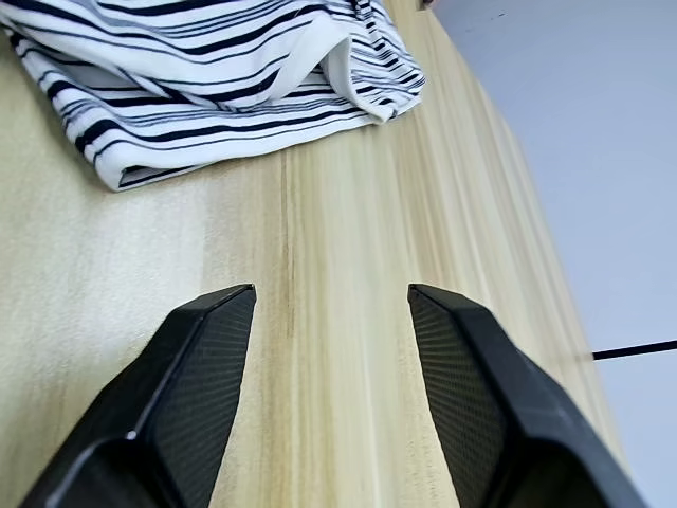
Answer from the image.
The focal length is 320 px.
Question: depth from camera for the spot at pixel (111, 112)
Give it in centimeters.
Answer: Approximately 11.6 cm.

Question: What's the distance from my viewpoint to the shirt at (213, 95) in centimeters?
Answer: Approximately 15.4 cm.

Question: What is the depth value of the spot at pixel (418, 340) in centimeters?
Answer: Approximately 10.5 cm.

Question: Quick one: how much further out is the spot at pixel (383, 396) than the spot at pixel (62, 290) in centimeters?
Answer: Approximately 8.4 cm.

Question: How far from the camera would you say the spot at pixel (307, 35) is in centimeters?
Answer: Approximately 18.8 cm.

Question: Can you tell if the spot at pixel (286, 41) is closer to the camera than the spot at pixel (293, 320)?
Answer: No.

